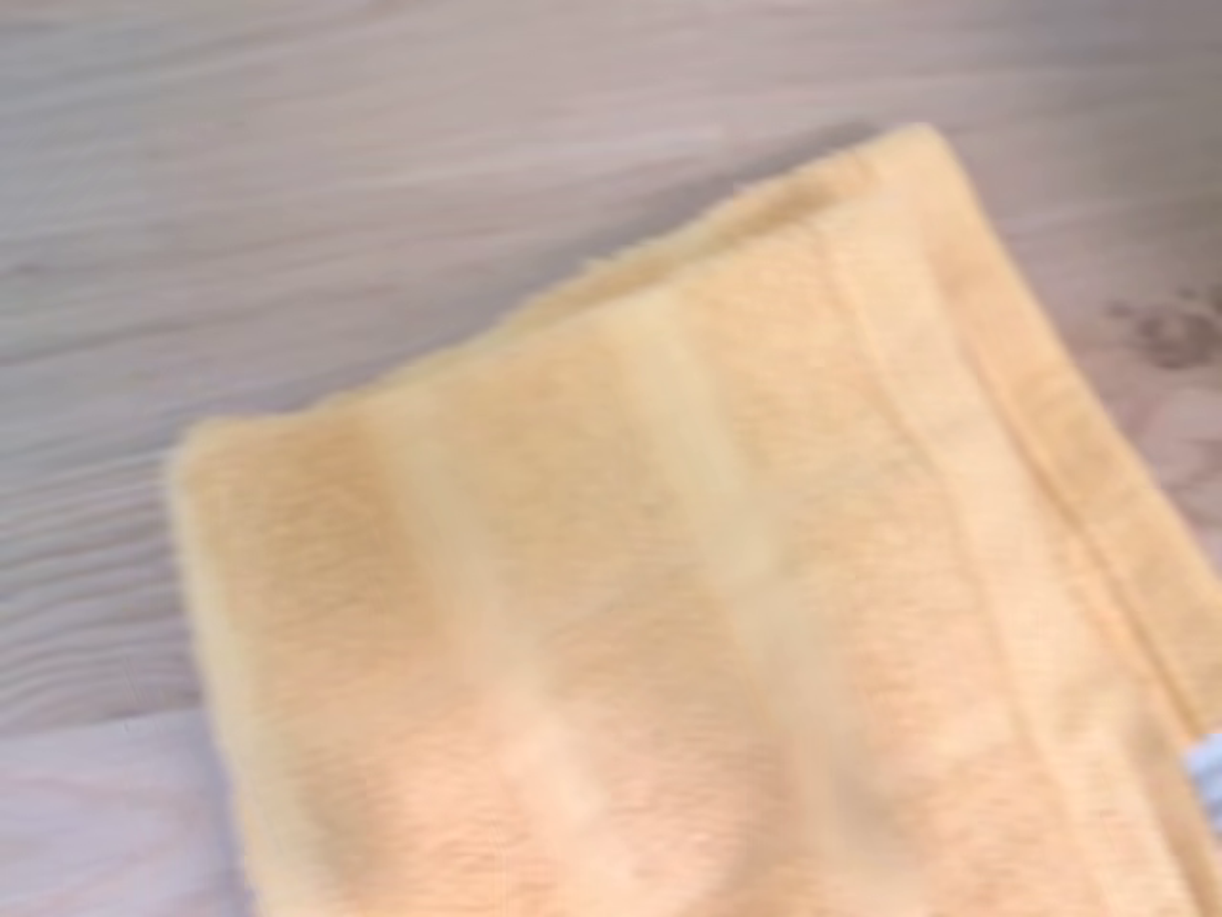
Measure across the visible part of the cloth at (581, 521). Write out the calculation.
True size: about 20.5 cm
Opposite edges: (174, 521), (1180, 521)
Size in pixels = 1180 - 174 = 1006 px
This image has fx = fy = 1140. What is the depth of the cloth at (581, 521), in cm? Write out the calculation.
Distance from the camera = focal length * true size / size in pixels = 1140 * 20.5 / 1006 = 23.2 cm
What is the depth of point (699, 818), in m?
0.216
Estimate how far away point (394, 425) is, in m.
0.236
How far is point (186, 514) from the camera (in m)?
0.230
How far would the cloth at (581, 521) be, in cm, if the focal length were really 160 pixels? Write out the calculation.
Distance from the camera = focal length * true size / size in pixels = 160 * 20.5 / 1006 = 3.3 cm
